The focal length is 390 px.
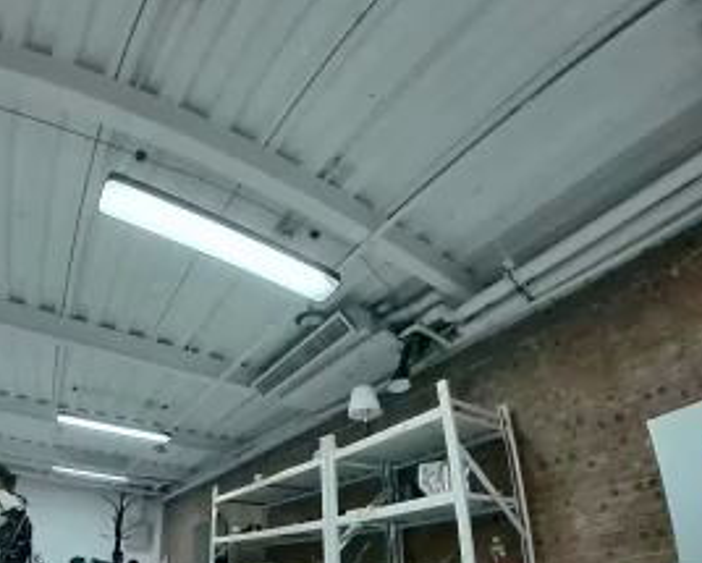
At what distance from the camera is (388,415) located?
9.961 feet

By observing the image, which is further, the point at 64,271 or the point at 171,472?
the point at 171,472

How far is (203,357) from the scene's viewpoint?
10.454 feet

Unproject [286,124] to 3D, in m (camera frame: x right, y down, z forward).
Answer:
(-0.276, -0.730, 1.847)

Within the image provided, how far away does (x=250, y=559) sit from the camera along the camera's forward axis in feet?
11.345

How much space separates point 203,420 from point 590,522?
403.6 centimetres

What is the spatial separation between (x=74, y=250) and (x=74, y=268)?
18.4 centimetres

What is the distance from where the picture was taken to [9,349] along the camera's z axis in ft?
9.158

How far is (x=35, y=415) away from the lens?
3.479 m

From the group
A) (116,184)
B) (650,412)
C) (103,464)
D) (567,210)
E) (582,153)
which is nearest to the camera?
(116,184)

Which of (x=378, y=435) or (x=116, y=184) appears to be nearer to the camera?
(x=116, y=184)

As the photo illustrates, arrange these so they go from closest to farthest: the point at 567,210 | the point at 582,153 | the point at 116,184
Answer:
the point at 116,184 < the point at 582,153 < the point at 567,210

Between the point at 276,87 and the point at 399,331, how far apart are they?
66.79 inches

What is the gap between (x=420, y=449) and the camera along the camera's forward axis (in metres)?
2.328

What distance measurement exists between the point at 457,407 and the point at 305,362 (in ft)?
4.374

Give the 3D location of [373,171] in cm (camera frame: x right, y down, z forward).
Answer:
(11.6, -56.0, 209.2)

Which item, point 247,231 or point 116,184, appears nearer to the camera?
point 116,184

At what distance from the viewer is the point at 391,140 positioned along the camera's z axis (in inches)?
77.51

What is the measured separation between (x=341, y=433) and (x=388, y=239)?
193.7cm

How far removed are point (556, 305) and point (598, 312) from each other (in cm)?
27.2

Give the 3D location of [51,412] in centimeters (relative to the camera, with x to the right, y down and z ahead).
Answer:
(-346.5, 132.5, 361.2)

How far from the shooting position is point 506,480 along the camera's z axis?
202.4 centimetres

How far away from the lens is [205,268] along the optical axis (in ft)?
8.101
